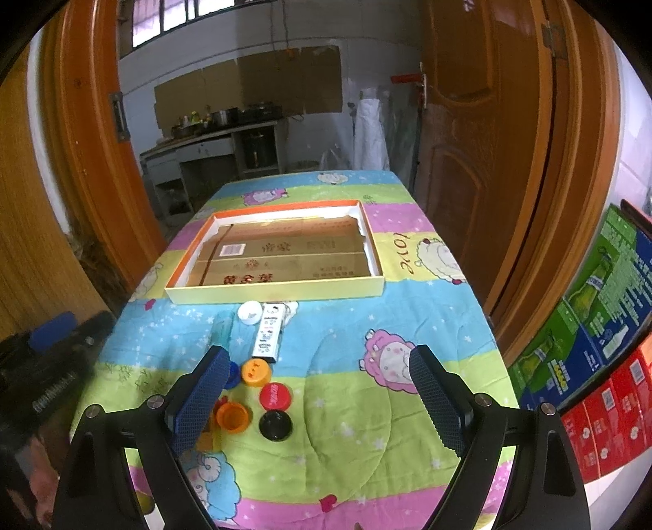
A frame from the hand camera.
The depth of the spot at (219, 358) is 10.1 cm.
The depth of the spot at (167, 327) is 29.2 cm.
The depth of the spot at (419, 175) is 119.3 cm.
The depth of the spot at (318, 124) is 194.1 cm.
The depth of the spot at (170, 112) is 172.9 cm.
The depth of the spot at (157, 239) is 43.6 cm.
